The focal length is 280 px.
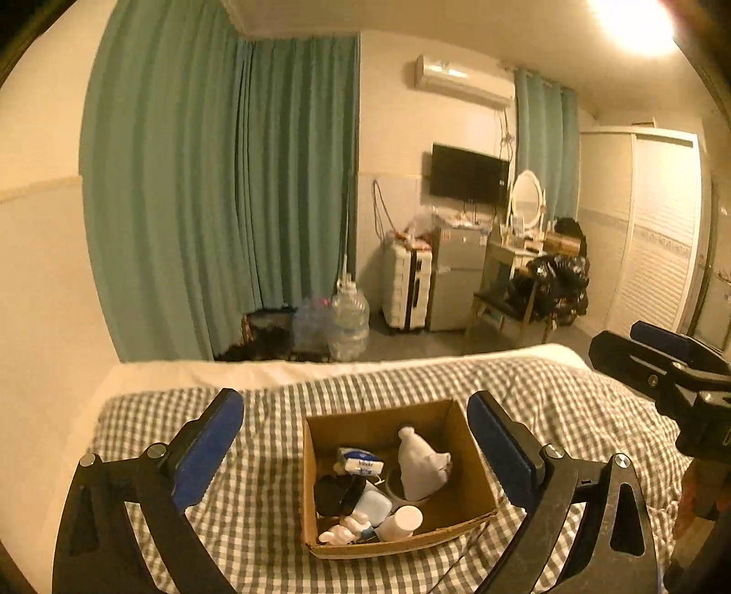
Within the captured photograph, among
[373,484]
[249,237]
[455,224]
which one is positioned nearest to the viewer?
[373,484]

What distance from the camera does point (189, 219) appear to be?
117.9 centimetres

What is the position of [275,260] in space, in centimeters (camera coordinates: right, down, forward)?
(-64.5, -42.9, 218.5)

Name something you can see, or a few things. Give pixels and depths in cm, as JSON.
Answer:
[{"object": "checked bedspread", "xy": [274, 461], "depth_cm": 38.7}, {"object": "wall-mounted television", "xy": [470, 175], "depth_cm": 194.1}, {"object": "air conditioner", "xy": [463, 84], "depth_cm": 153.0}, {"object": "white suitcase", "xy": [406, 288], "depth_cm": 190.4}]

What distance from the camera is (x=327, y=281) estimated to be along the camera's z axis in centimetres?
232.7

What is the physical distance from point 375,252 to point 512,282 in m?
1.084

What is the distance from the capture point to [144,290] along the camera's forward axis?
2.806 feet

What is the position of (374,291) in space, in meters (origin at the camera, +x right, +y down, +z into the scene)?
(0.157, -0.185, 2.350)

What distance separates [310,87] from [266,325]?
1893mm

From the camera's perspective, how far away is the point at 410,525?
23.5 cm

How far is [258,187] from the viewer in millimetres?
1932

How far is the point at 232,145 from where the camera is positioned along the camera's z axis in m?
1.668

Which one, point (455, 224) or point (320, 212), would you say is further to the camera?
point (320, 212)

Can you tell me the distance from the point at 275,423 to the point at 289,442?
0.041 meters

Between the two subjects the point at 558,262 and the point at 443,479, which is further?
the point at 558,262

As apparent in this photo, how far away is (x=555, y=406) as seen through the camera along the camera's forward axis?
0.393 m

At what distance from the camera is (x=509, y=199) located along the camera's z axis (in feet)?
6.551

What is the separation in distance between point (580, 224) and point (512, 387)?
2730 millimetres
